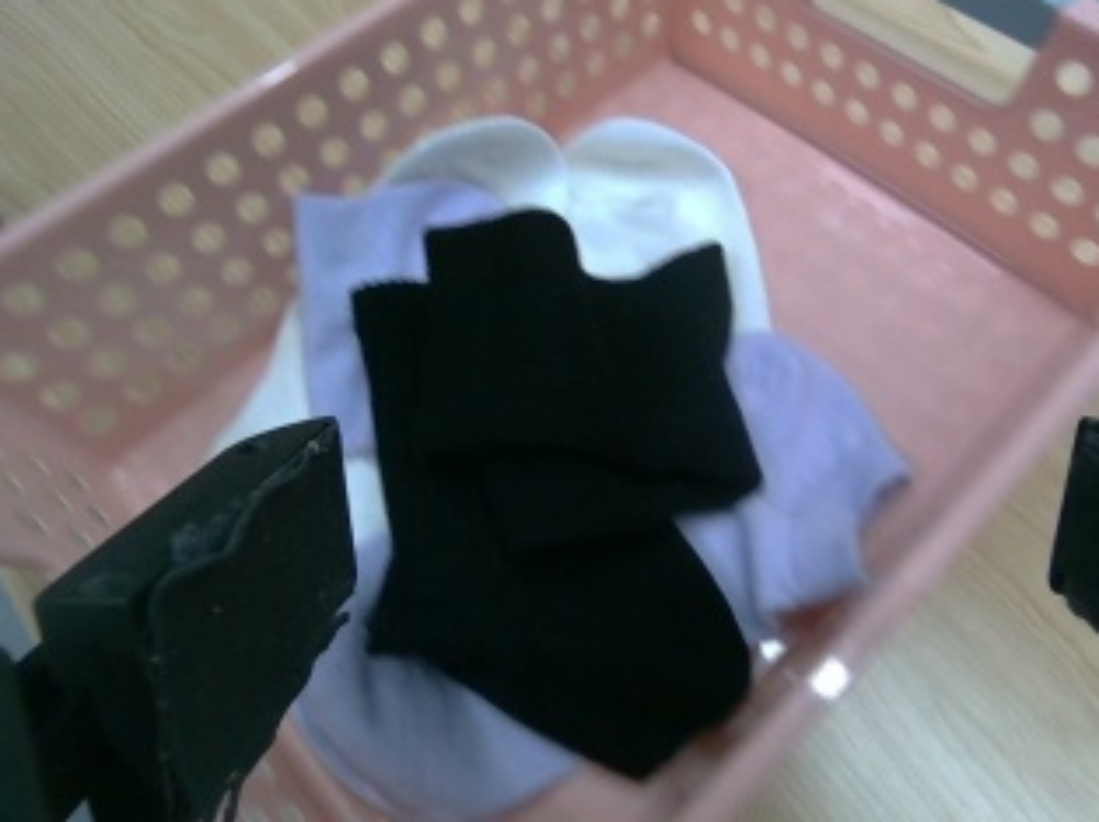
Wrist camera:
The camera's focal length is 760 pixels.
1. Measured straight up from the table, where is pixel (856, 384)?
0.0 centimetres
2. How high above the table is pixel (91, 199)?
8.1 centimetres
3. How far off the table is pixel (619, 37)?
2.4 centimetres
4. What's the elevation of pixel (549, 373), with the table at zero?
5.6 centimetres
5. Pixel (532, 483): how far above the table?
5.0 centimetres
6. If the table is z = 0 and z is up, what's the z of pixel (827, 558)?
2.8 centimetres
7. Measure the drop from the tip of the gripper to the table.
11.7 centimetres
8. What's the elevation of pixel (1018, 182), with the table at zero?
3.1 centimetres
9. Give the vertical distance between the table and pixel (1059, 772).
0.0 centimetres
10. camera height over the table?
22.1 centimetres
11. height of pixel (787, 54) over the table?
2.8 centimetres
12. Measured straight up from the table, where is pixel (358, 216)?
3.7 centimetres
